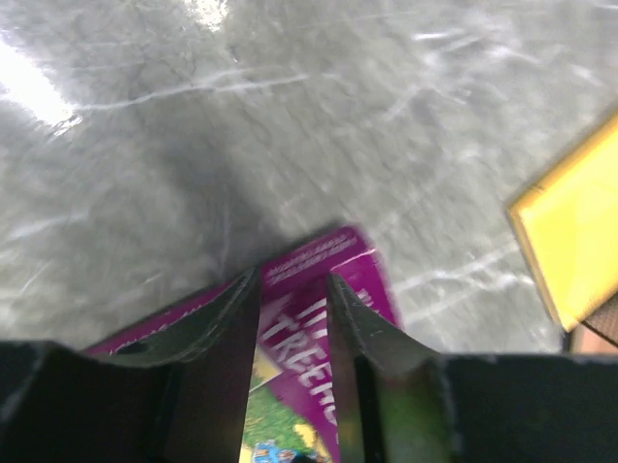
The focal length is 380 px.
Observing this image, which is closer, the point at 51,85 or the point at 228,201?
the point at 51,85

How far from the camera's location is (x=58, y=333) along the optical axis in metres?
0.159

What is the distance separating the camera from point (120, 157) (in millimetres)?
137

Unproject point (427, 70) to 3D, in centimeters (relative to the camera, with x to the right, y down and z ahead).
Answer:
(5.2, -7.1, 16.6)

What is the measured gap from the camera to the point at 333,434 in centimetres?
18.3

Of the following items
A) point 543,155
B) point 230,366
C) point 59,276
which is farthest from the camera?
point 543,155

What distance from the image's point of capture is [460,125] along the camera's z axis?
18.6 centimetres

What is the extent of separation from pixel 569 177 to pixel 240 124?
0.189 metres

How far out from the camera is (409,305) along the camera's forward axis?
234mm

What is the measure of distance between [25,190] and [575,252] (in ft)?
0.998

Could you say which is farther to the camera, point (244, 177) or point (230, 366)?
point (244, 177)

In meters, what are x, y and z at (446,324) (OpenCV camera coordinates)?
(0.093, 0.063, 0.257)

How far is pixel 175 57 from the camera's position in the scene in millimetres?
129

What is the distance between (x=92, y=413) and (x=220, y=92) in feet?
0.394

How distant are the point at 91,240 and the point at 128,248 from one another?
0.54 inches

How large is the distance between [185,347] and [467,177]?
17.6 cm

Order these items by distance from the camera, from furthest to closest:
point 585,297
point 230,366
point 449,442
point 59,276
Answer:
point 585,297 → point 59,276 → point 230,366 → point 449,442

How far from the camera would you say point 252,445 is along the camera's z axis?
18.1 cm

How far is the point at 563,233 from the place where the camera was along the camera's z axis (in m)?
0.238

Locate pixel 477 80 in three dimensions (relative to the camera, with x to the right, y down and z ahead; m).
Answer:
(0.079, -0.071, 0.178)

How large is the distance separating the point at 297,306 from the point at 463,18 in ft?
0.464

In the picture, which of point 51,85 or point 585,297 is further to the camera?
point 585,297

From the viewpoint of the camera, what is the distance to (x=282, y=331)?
163mm
